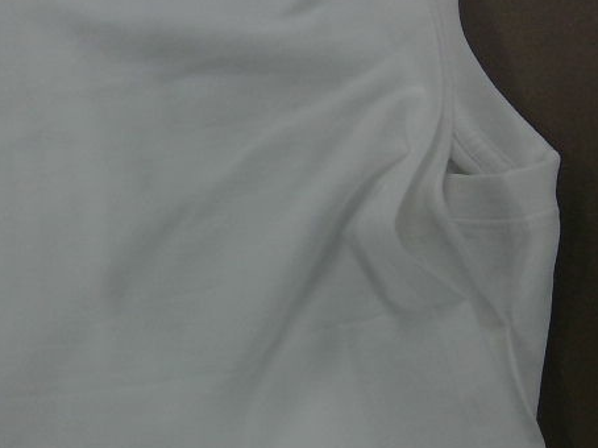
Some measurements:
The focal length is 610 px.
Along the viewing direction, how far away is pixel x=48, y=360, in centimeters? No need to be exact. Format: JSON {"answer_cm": 33}
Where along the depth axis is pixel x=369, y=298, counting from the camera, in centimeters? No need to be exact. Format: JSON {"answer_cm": 28}
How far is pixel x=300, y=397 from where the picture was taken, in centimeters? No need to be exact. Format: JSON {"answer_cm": 29}
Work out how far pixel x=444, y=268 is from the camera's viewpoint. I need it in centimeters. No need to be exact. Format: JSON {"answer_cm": 27}
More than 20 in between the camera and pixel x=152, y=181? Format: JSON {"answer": false}
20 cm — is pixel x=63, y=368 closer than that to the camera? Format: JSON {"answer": false}
